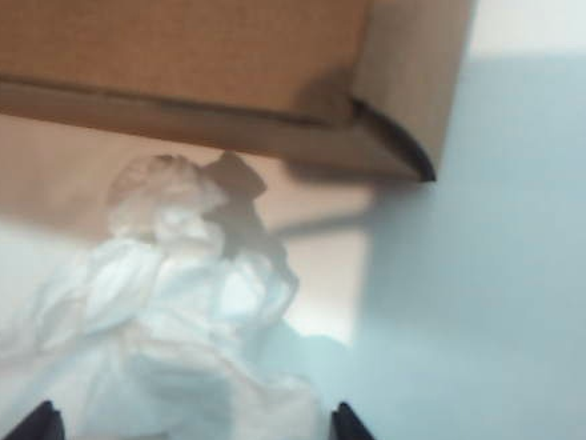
Query: Find the distance between the surface at <324, 236> and the camera.
Result: Approximately 13.6 cm.
Query: the camera and the surface at <92, 146> more than 40 cm apart? (Y/N)
Result: N.
Query: Quick one: depth of the surface at <29, 70>?
Result: Approximately 16.2 cm.
Query: Guess how far the surface at <440, 202> is from the lens.
Result: Approximately 12.8 cm.
